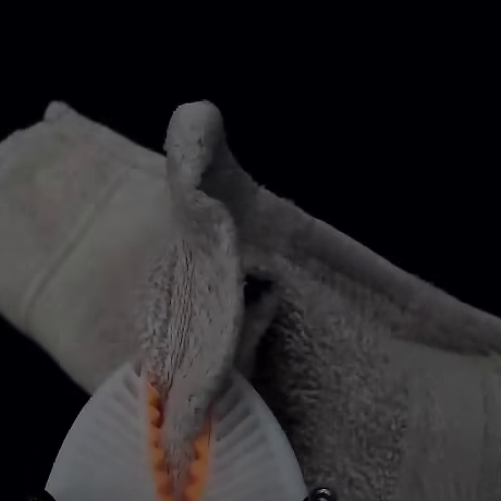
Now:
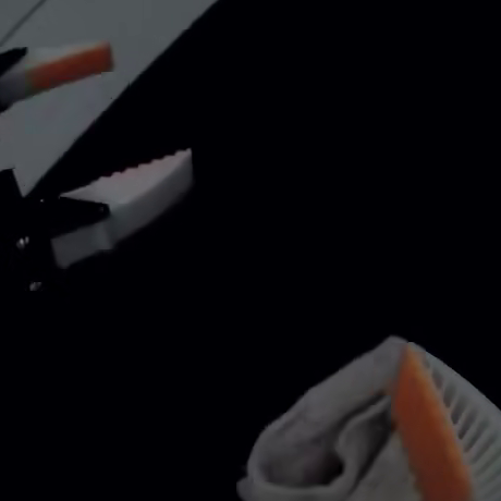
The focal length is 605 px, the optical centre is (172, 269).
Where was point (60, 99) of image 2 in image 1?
out of view
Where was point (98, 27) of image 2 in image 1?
out of view
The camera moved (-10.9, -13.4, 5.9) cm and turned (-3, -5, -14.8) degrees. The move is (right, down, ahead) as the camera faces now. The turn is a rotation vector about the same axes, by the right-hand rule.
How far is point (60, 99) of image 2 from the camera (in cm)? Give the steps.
In image 1: out of view, so can't triangulate
Estimated depth ≈ 45.8 cm
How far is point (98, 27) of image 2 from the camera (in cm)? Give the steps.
In image 1: out of view, so can't triangulate
Estimated depth ≈ 48.0 cm
